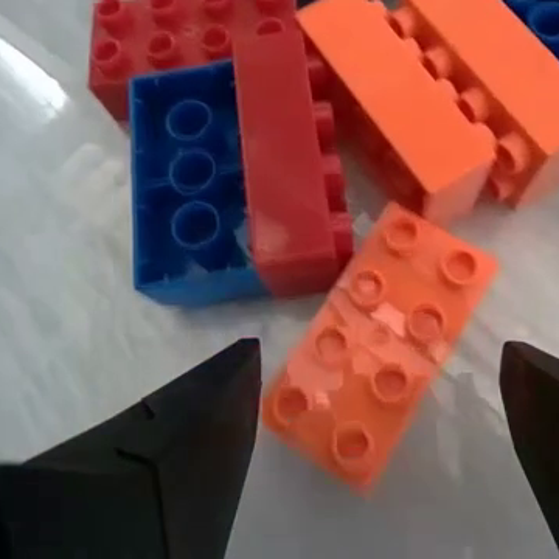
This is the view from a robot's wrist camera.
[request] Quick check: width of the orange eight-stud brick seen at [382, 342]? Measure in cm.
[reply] 3.2 cm
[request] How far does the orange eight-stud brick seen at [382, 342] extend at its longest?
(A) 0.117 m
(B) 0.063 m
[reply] (B) 0.063 m
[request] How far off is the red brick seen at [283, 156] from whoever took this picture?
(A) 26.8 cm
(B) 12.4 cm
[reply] (B) 12.4 cm
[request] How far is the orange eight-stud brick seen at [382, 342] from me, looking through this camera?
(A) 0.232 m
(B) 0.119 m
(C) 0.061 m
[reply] (B) 0.119 m
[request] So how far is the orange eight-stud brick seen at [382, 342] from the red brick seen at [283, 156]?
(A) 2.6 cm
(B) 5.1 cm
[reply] (B) 5.1 cm
